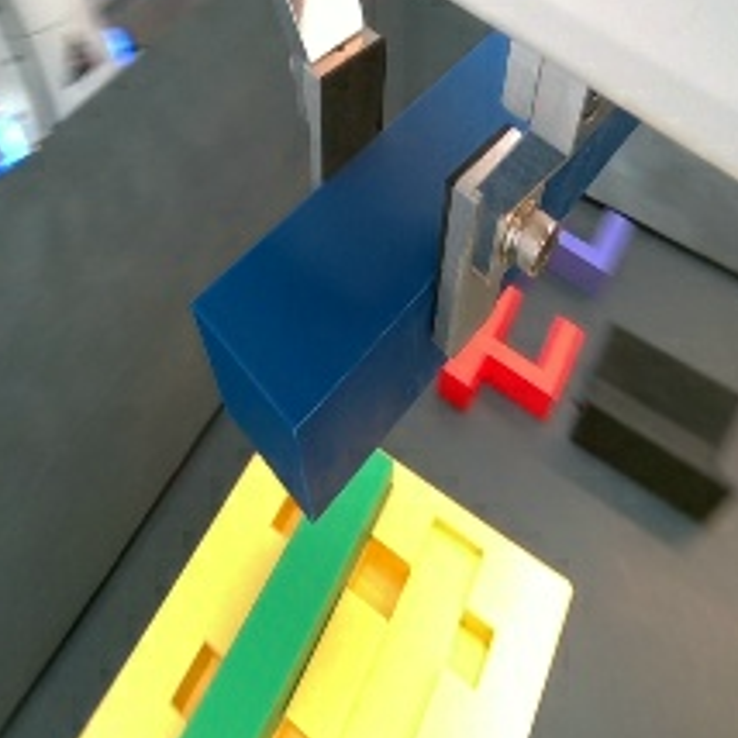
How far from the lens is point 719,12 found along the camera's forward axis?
52 millimetres

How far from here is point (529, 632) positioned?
349mm

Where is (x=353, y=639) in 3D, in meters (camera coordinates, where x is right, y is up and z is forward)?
(-0.010, -0.131, 0.348)

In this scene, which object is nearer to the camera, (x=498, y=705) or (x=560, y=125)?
(x=560, y=125)

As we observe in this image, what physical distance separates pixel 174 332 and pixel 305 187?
0.583 ft

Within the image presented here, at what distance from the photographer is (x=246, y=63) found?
50.3 centimetres

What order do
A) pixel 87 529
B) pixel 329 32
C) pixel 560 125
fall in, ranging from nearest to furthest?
pixel 560 125 < pixel 329 32 < pixel 87 529

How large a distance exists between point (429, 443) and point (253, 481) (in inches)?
6.21

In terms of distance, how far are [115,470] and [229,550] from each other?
4.53 inches

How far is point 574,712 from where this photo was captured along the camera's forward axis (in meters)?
0.38

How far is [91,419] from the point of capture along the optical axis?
1.331 feet

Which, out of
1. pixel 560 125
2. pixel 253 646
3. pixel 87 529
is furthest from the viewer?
pixel 87 529

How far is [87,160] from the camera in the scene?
16.05 inches

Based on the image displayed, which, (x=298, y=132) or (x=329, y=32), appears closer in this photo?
(x=329, y=32)

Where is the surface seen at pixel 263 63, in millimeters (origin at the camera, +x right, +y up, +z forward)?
(-101, 220, 516)

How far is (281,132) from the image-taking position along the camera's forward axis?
526 millimetres

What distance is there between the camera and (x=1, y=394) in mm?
367

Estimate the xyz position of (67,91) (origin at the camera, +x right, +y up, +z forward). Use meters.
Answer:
(-0.313, 0.216, 0.553)

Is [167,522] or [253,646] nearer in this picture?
[253,646]

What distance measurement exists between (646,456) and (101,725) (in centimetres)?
41.5

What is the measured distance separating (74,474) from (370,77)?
0.35 metres

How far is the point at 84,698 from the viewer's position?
1.240 ft

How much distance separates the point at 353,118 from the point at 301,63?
2.1cm
